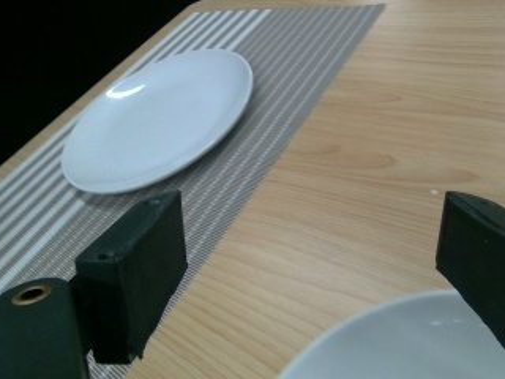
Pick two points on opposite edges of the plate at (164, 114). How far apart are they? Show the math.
Real span ≈ 19.6 cm
Opposite edges: (64, 171), (252, 71)
Span in pixels = √((252 − 64)² + (171 − 71)²) = 213 px
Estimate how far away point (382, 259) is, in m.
0.19
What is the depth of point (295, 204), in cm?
23.3
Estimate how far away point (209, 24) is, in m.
0.47
